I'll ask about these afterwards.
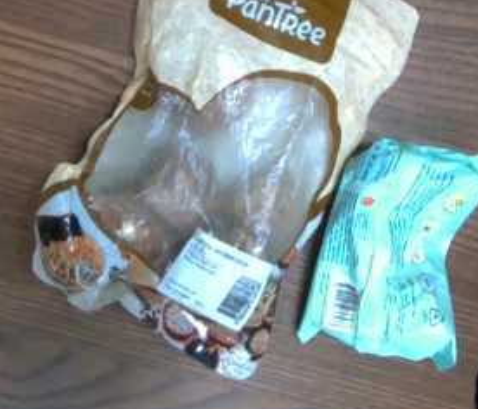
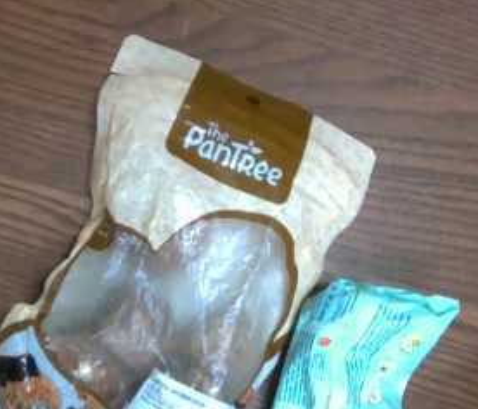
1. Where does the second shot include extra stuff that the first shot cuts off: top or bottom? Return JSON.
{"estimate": "top"}
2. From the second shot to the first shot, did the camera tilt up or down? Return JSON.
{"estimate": "down"}
